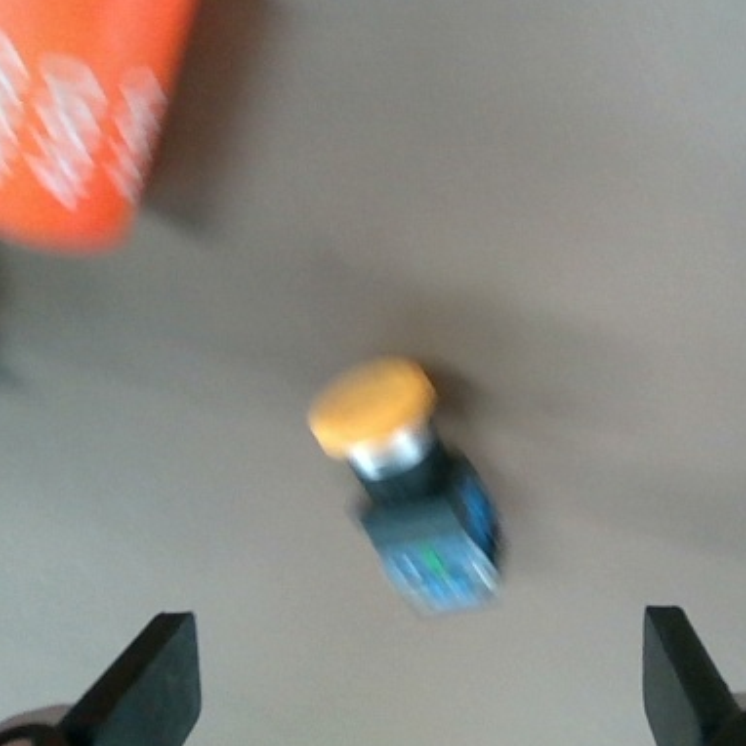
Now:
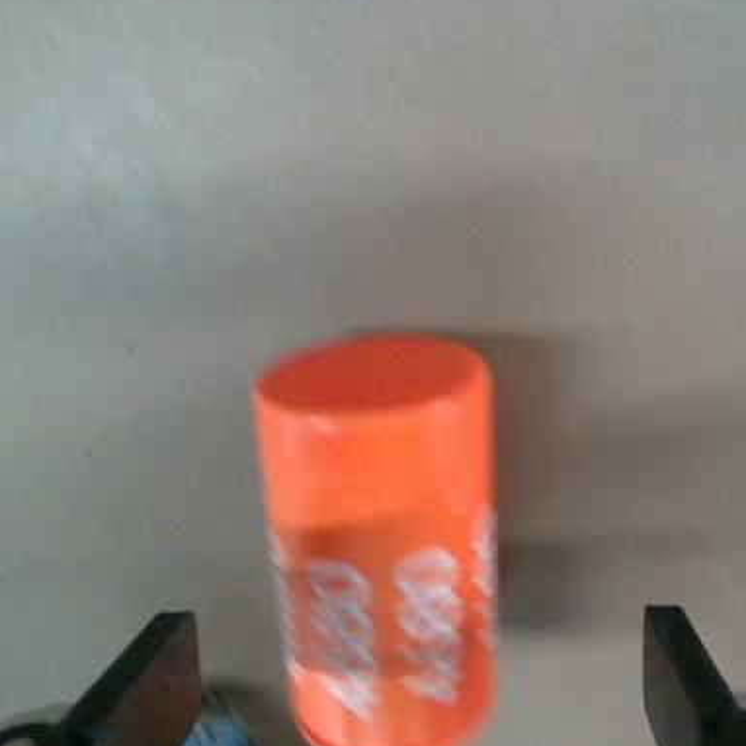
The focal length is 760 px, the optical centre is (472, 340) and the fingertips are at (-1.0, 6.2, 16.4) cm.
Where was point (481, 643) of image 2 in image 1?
[111, 181]
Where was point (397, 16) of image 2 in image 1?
out of view
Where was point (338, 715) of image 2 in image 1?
out of view
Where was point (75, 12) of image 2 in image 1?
out of view
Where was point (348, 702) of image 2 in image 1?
out of view
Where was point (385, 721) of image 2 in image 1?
[12, 193]
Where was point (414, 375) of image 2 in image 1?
out of view
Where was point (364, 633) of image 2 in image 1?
[6, 101]
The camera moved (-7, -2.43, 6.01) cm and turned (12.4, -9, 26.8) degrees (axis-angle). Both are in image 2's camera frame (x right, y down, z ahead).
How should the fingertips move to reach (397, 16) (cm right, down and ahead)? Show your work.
Same point in image 1: out of view, so can't triangulate
Depth by eye ≈ 14.6 cm
Right of the camera = (x - centre x) × depth / focal length = (397 - 472) × 14.6 / 760 = -1.4 cm
Down from the camera = (y - centre y) × depth / focal length = (16 - 340) × 14.6 / 760 = -6.2 cm
Offset = (right, down, depth) - fingertips = (-1.4, -6.2, 14.6) - (-1.0, 6.2, 16.4) = (-0.4, -12.4, -1.8) cm
Between the fingers? no
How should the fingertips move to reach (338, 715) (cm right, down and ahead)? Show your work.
Same point in image 1: out of view, so can't triangulate
Depth by eye ≈ 15.4 cm
Right of the camera = (x - centre x) × depth / focal length = (338 - 472) × 15.4 / 760 = -2.7 cm
Down from the camera = (y - centre y) × depth / focal length = (715 - 340) × 15.4 / 760 = 7.6 cm
Offset = (right, down, depth) - fingertips = (-2.7, 7.6, 15.4) - (-1.0, 6.2, 16.4) = (-1.7, 1.4, -1.0) cm
Between the fingers? maybe
